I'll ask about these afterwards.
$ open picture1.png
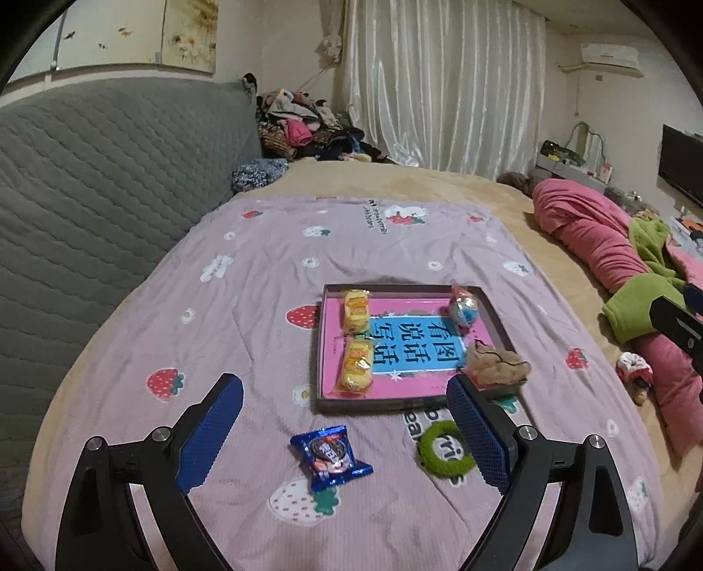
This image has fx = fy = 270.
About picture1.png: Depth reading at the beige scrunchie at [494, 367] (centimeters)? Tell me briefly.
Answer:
Somewhere near 32.7 cm.
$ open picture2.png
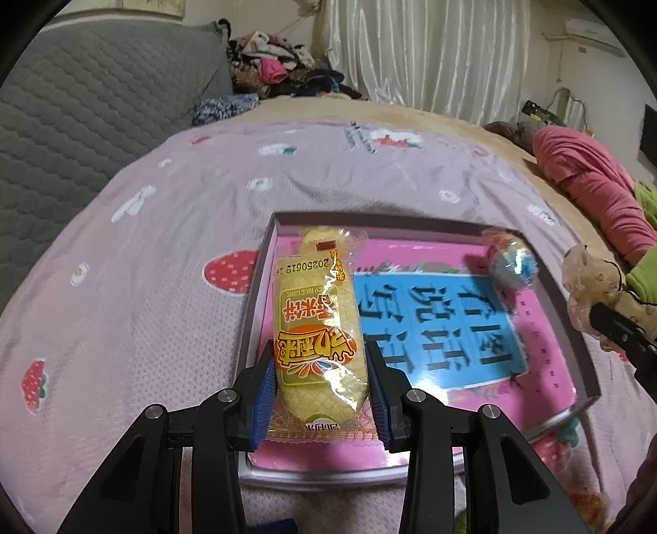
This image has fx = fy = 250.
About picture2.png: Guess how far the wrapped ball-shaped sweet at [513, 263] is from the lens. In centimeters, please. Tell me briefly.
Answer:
Depth: 18.9 cm.
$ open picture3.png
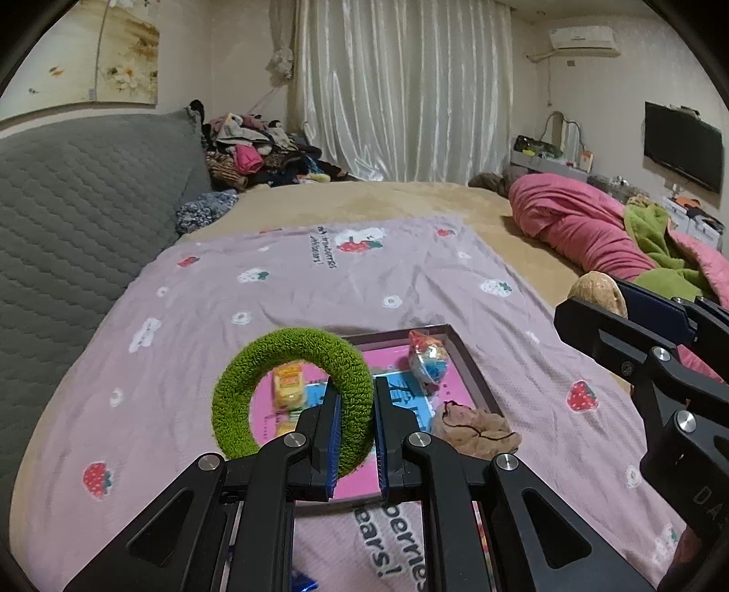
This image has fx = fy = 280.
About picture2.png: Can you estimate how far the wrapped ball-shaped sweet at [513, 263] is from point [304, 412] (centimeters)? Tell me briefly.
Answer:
Straight line: 22.0 cm.
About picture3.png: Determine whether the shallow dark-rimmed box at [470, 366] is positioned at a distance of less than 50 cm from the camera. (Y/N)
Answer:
Y
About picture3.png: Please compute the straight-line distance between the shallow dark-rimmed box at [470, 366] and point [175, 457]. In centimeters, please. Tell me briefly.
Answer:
~41.6 cm
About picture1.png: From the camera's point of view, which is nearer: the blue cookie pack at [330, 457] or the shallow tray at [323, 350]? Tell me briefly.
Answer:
Should be the blue cookie pack.
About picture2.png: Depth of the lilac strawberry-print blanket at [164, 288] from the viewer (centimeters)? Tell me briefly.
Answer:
It's about 20.5 cm away.
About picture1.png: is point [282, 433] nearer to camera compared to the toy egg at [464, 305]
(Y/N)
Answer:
Y
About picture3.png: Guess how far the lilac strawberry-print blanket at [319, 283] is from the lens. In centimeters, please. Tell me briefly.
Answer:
56.3 cm.
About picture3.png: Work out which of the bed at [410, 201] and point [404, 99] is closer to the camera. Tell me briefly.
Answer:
The bed at [410, 201], by the look of it.
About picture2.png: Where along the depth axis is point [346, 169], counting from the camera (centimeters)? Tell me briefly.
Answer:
About 36.3 cm from the camera.
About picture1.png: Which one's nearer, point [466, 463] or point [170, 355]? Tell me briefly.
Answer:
Looks like point [466, 463].
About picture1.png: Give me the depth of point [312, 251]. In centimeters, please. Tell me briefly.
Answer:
I'd estimate 60.8 cm.
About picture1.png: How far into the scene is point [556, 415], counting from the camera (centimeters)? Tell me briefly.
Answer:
About 29.1 cm from the camera.
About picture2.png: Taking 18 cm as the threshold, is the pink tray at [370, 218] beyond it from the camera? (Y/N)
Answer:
Y
